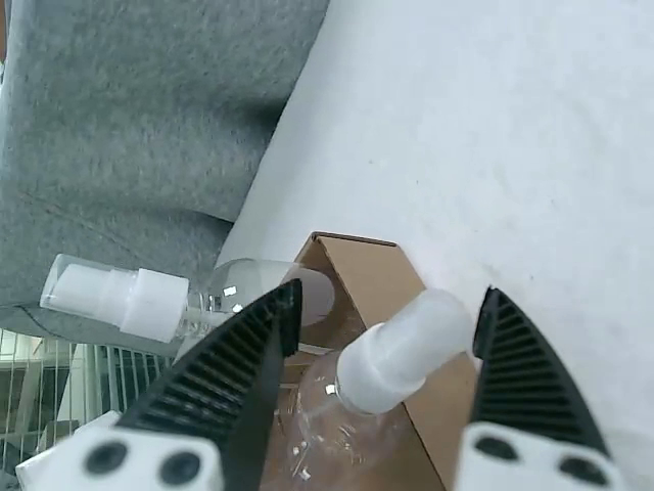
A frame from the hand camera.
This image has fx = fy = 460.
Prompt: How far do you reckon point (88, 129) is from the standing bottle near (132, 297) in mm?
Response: About 232 mm apart.

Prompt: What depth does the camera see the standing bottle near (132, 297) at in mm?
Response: Maybe 156 mm.

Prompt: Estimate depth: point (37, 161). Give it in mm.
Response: Its depth is about 332 mm.

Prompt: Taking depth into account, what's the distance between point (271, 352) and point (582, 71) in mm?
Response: Roughly 149 mm in a straight line.

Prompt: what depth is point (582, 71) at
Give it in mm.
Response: Approximately 169 mm.

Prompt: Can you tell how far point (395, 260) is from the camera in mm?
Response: Somewhere near 221 mm.

